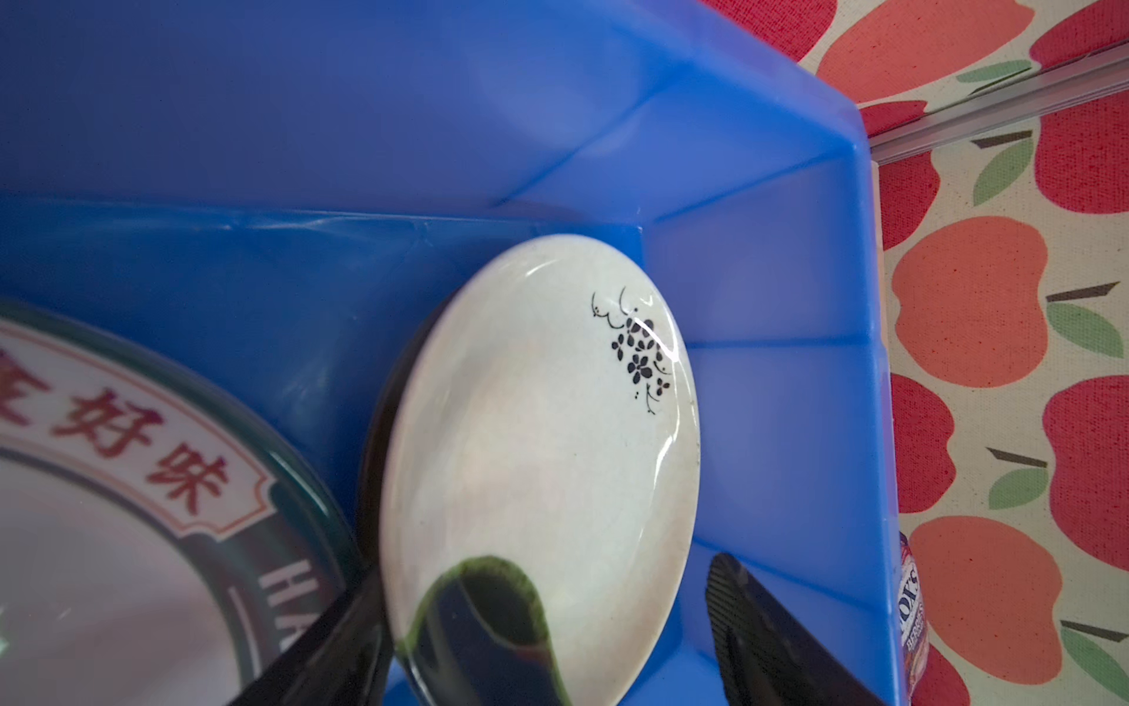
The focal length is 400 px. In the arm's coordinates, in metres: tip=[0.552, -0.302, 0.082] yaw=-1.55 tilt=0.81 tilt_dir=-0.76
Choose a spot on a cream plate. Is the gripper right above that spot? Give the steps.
Cream plate: pixel (538, 503)
Where the gripper would land: (490, 532)
Offset right in the image: about 0.023 m
Offset up in the image: about 0.003 m
Image right, in the arm's axes = (cos(yaw), sin(yaw)) = (cos(-1.55), sin(-1.55)) = (0.021, -1.000)
Image up, in the arm's axes = (-sin(yaw), cos(yaw)) = (1.000, 0.021)
Move = offset right * image right + offset up * image up = 0.023 * (0.021, -1.000) + 0.003 * (1.000, 0.021) = (0.003, -0.023) m
Target = tip + move = (0.552, -0.302) + (0.003, -0.023) = (0.555, -0.325) m
Distance to move = sqrt(0.003^2 + (-0.023)^2) = 0.023 m
Lined up (within 0.02 m)? 0.023 >= 0.02, so no
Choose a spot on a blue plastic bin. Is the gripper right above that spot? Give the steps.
Blue plastic bin: pixel (617, 121)
Where the gripper would land: (490, 532)
Offset right in the image: about 0.008 m
Offset up in the image: about 0.100 m
Image right, in the arm's axes = (cos(yaw), sin(yaw)) = (cos(-1.55), sin(-1.55)) = (0.021, -1.000)
Image up, in the arm's axes = (-sin(yaw), cos(yaw)) = (1.000, 0.021)
Move = offset right * image right + offset up * image up = 0.008 * (0.021, -1.000) + 0.100 * (1.000, 0.021) = (0.100, -0.006) m
Target = tip + move = (0.552, -0.302) + (0.100, -0.006) = (0.652, -0.308) m
Distance to move = sqrt(0.100^2 + (-0.006)^2) = 0.100 m
Lined up (within 0.02 m)? 0.100 >= 0.02, so no
